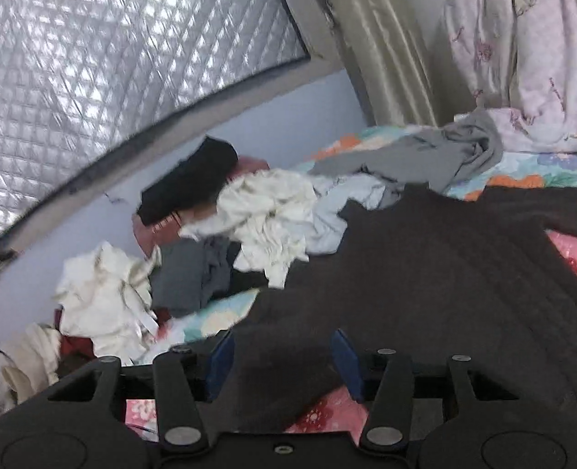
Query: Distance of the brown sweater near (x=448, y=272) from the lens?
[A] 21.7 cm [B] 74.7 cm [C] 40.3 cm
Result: C
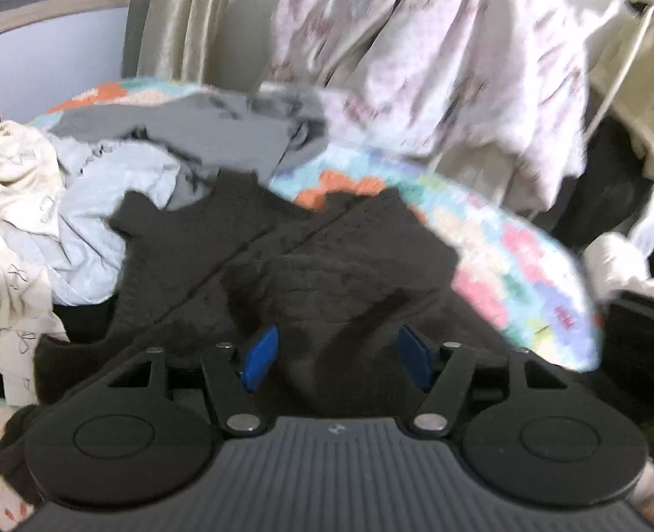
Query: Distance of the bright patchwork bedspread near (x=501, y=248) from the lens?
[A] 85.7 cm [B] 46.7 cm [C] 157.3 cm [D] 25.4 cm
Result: B
